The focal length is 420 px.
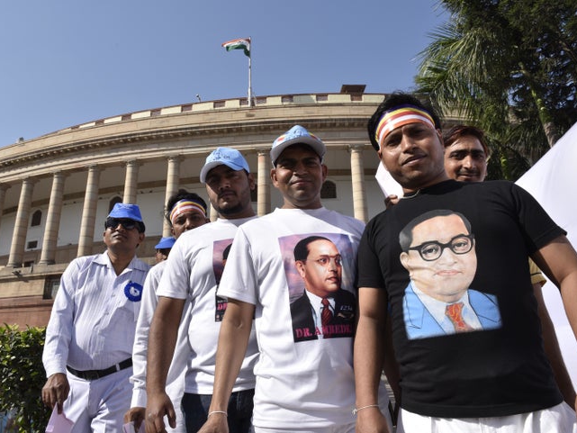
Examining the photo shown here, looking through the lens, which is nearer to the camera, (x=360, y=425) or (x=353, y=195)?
(x=360, y=425)

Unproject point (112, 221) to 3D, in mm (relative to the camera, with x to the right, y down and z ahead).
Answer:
(-1970, 60, 4723)

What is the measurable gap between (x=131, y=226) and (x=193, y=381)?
257 cm

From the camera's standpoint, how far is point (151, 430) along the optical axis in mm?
2536

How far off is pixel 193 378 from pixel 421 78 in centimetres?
1282

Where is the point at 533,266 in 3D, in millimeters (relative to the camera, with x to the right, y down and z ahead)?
(1670, 344, 2855)

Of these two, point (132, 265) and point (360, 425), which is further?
point (132, 265)

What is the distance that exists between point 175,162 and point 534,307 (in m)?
28.8

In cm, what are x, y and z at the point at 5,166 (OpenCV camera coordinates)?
(-2253, -395, 3378)

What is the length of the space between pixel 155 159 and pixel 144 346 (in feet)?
91.9

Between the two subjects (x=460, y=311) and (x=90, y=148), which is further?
(x=90, y=148)

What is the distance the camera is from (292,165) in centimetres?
261

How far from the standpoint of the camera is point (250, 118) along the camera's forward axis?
2798 cm

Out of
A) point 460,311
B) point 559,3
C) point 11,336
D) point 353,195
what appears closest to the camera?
point 460,311

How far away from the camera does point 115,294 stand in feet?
14.6

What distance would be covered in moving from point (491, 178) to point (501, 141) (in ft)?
4.57

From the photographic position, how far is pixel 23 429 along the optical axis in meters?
7.10

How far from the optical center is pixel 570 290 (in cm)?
162

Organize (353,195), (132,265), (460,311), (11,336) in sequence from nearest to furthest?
(460,311), (132,265), (11,336), (353,195)

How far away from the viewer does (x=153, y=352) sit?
280 cm

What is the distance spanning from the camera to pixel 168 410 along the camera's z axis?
101 inches

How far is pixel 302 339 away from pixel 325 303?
0.22 metres

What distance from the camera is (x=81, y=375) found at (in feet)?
13.4
